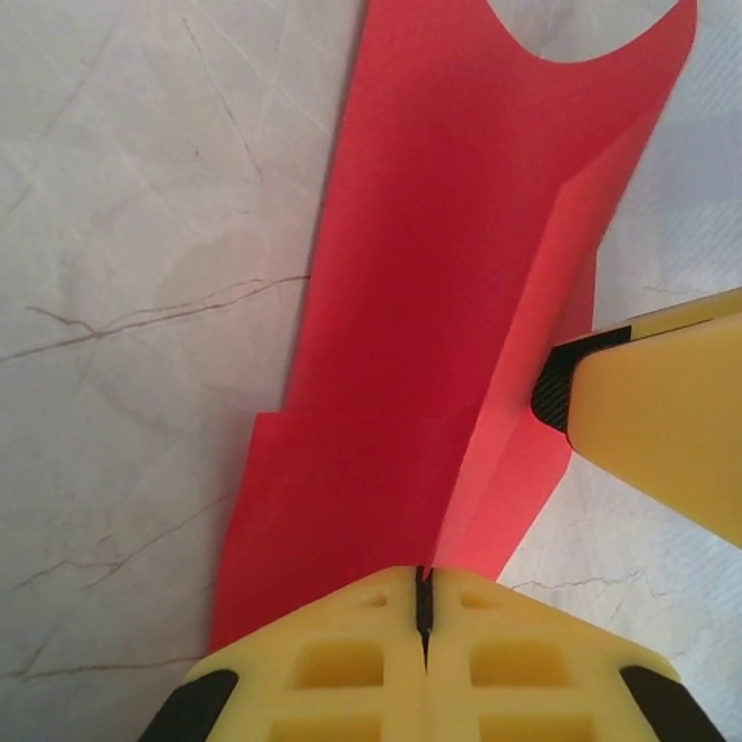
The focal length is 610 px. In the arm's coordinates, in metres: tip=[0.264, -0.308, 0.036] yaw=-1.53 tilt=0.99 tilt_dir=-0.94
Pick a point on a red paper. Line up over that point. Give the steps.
Red paper: pixel (486, 158)
Spot straight below the gripper: (364, 586)
Error right in the image ≈ 0.026 m
Error up in the image ≈ 0.078 m
Image right, in the arm's axes = (cos(yaw), sin(yaw)) = (cos(-1.53), sin(-1.53)) = (0.041, -0.999)
Image up, in the arm's axes = (-sin(yaw), cos(yaw)) = (0.999, 0.041)
Move = error right * image right + error up * image up = 0.026 * (0.041, -0.999) + 0.078 * (0.999, 0.041) = (0.079, -0.023) m
Target = tip + move = (0.264, -0.308) + (0.079, -0.023) = (0.343, -0.331) m
Length of the move = sqrt(0.079^2 + (-0.023)^2) = 0.082 m
Already lined up (within 0.02 m)? 0.082 >= 0.02, so no
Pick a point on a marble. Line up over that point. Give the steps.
Marble: pixel (132, 150)
Spot straight below the gripper: (364, 586)
Error right in the image ≈ -0.036 m
Error up in the image ≈ 0.064 m
Image right, in the arm's axes = (cos(yaw), sin(yaw)) = (cos(-1.53), sin(-1.53)) = (0.041, -0.999)
Image up, in the arm's axes = (-sin(yaw), cos(yaw)) = (0.999, 0.041)
Move = error right * image right + error up * image up = -0.036 * (0.041, -0.999) + 0.064 * (0.999, 0.041) = (0.062, 0.039) m
Target = tip + move = (0.264, -0.308) + (0.062, 0.039) = (0.326, -0.269) m
Length of the move = sqrt(0.062^2 + 0.039^2) = 0.073 m
Already lined up (within 0.02 m)? 0.073 >= 0.02, so no
